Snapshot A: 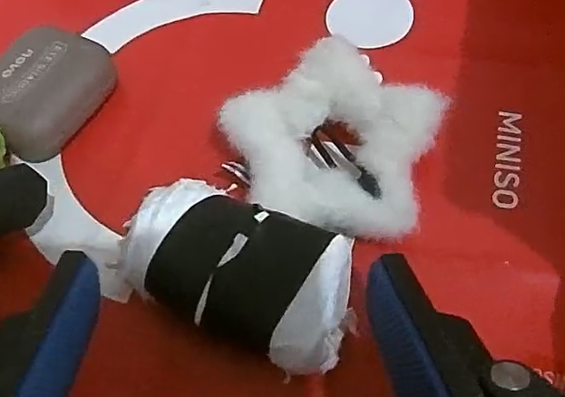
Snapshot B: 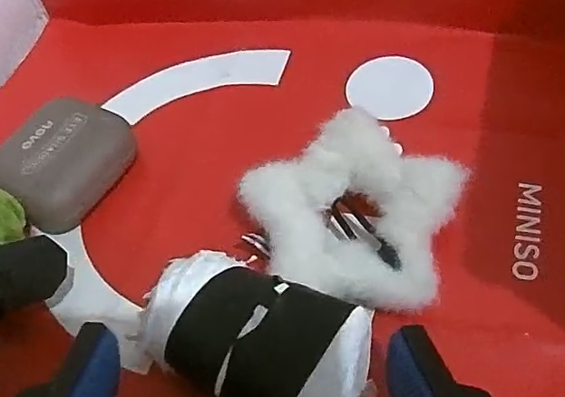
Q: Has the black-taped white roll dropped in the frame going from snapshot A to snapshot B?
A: Yes
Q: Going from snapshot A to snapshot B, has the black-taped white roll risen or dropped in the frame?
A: Dropped
